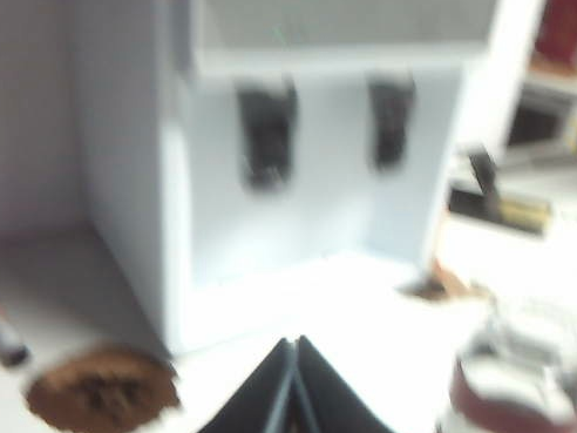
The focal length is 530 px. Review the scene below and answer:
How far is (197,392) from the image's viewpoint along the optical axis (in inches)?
15.01

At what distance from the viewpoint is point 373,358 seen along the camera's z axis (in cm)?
42.3

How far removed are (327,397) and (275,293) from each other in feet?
1.213

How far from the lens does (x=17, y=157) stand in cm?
49.8

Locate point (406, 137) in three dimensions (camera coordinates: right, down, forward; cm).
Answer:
(9.4, -6.2, 42.3)

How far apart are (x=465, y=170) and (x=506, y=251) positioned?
205 millimetres

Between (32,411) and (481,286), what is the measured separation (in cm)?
40.0

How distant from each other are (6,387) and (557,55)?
5.658 ft

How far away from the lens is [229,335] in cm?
41.6

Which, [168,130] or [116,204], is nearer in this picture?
[168,130]

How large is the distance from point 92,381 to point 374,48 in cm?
30.4

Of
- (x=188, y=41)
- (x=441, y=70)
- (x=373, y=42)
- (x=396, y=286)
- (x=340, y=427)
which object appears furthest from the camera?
(x=396, y=286)

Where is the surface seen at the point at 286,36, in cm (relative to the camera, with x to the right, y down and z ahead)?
(-0.1, -9.9, 29.5)

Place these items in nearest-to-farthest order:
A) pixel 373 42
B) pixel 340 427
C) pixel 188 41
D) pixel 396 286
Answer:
1. pixel 340 427
2. pixel 188 41
3. pixel 373 42
4. pixel 396 286

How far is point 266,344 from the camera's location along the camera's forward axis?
16.20 inches

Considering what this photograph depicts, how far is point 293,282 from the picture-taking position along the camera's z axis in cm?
46.4

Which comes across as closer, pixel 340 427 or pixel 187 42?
pixel 340 427

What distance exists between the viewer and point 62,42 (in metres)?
0.471

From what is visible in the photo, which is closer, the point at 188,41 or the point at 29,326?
the point at 188,41

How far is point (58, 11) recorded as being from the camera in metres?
0.459

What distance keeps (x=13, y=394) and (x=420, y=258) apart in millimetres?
344

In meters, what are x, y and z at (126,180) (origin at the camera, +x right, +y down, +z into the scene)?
(-0.120, -0.027, 0.395)

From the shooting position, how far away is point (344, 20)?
309 millimetres
